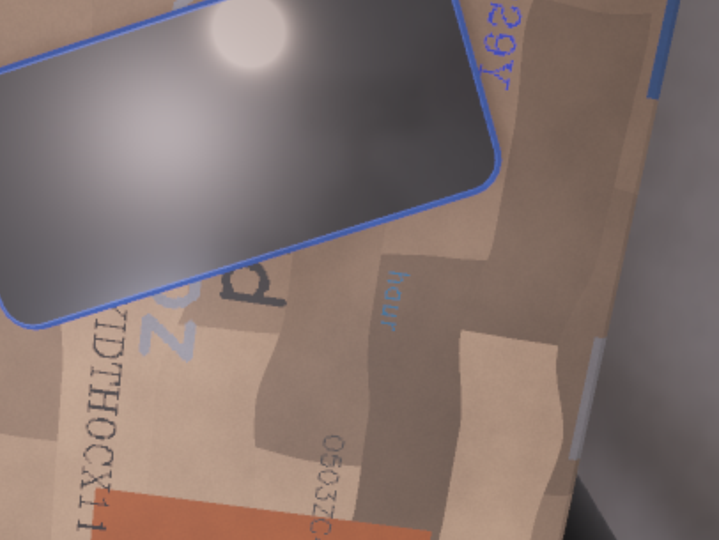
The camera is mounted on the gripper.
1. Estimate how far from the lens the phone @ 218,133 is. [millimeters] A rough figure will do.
180
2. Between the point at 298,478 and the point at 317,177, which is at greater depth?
point at 298,478
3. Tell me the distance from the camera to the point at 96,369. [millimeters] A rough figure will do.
203
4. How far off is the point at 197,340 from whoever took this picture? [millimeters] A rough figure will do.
201
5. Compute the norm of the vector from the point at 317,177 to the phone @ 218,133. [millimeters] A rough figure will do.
28
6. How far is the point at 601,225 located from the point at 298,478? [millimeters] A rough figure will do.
114
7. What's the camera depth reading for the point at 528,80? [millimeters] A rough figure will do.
185
